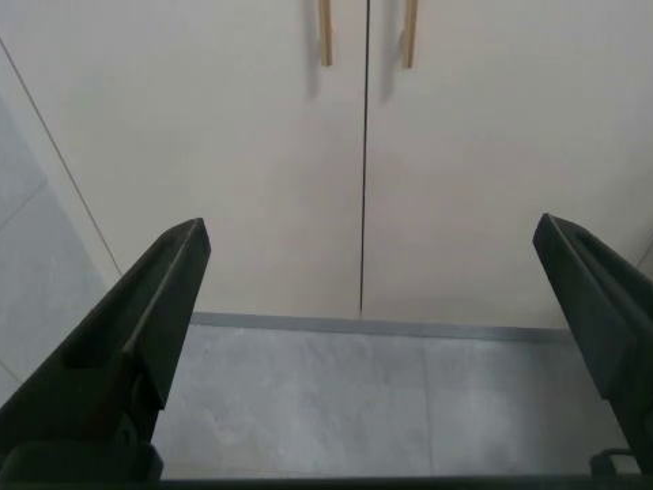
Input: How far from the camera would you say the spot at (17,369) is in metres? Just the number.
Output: 0.566
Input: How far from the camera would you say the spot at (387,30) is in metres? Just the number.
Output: 0.438
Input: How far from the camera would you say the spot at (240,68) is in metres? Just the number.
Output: 0.476
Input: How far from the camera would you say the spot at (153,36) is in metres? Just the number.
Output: 0.459
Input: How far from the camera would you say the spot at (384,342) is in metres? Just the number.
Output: 0.853
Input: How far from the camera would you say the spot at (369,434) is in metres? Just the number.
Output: 0.718
